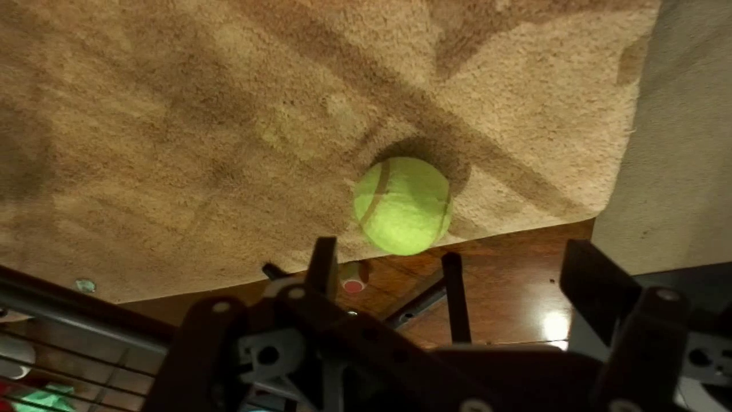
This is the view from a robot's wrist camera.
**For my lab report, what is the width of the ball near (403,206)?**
2.4 in

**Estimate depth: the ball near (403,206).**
9.5 in.

